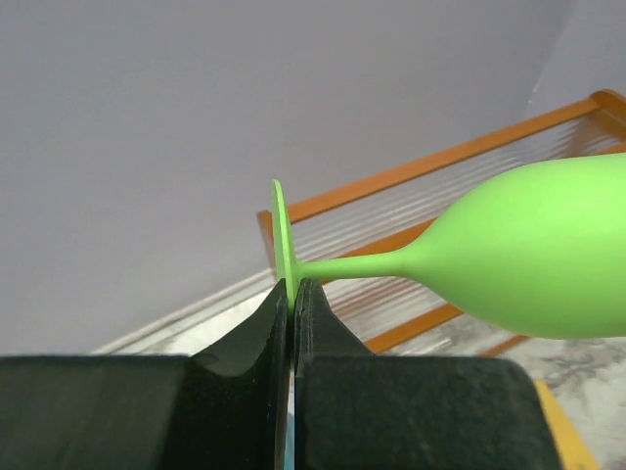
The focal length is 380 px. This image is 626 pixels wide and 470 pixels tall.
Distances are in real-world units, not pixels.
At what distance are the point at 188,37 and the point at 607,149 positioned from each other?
51.2cm

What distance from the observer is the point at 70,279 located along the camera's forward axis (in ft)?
1.72

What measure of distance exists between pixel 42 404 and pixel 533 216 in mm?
152

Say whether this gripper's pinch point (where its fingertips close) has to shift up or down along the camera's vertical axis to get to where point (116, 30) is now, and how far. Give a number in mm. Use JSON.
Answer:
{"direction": "up", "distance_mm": 215}

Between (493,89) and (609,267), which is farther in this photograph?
(493,89)

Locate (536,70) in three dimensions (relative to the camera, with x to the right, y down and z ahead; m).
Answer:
(0.433, -0.334, 0.747)

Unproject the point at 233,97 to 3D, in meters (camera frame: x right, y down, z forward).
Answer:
(-0.101, -0.173, 0.463)

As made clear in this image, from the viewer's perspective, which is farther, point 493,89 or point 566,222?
point 493,89

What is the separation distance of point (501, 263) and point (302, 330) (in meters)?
0.09

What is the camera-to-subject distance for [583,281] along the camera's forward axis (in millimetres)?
136

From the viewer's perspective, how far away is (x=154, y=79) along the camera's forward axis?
1.321 ft

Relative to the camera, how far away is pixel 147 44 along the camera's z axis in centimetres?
37.7

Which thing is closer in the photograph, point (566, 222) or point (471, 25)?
point (566, 222)

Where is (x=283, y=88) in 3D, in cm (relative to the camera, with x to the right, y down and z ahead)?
(-4.3, -19.4, 49.0)

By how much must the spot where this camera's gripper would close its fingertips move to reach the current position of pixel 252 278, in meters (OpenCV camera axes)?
(-0.112, 0.053, 0.571)

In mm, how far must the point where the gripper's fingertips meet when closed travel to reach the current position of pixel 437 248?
58

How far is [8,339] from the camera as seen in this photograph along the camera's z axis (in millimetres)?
540

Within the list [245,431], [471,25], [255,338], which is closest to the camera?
[245,431]

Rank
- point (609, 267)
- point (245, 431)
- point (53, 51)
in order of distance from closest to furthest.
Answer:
point (245, 431) → point (609, 267) → point (53, 51)

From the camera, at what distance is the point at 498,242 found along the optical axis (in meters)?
0.14

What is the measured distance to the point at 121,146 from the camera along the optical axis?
1.426 ft

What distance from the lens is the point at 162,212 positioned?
53.0cm

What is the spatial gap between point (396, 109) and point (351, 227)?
0.27 m

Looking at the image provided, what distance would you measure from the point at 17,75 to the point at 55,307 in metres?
0.34

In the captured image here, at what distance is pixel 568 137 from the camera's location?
501mm

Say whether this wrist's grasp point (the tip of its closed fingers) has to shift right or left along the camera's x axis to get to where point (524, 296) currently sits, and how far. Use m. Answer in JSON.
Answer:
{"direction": "right", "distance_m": 0.085}

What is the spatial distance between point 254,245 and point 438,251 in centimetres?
55.0
